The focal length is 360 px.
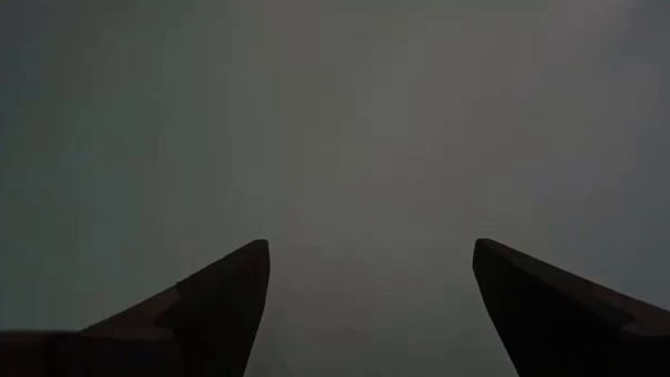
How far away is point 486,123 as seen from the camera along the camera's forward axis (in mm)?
180

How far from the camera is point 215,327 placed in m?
0.072

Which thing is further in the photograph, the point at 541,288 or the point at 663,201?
the point at 663,201

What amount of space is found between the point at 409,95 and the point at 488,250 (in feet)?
0.363

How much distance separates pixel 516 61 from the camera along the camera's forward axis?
0.204m

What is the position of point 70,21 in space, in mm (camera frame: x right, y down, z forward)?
(-149, -94, 203)

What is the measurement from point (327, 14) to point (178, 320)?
0.664 feet

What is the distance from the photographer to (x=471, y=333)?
12.9cm

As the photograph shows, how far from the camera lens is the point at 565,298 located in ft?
0.223

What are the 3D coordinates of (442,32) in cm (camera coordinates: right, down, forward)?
(6.5, -9.4, 21.4)

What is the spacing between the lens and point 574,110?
18.7cm

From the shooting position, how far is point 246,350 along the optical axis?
0.088m

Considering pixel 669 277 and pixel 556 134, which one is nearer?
pixel 669 277

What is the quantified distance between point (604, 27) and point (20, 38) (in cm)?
34.6

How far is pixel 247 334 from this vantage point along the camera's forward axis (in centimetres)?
8.9

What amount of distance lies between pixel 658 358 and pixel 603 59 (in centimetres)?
22.1

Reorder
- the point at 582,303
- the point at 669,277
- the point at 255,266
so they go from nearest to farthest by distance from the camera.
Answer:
the point at 582,303 < the point at 255,266 < the point at 669,277

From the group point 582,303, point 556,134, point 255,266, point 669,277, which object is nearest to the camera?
point 582,303

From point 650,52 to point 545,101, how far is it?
94 mm

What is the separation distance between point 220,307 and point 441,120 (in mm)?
144

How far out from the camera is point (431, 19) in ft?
0.719

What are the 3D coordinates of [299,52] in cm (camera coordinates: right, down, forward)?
(-2.0, -7.6, 19.8)

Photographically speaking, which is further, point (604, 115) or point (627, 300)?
point (604, 115)
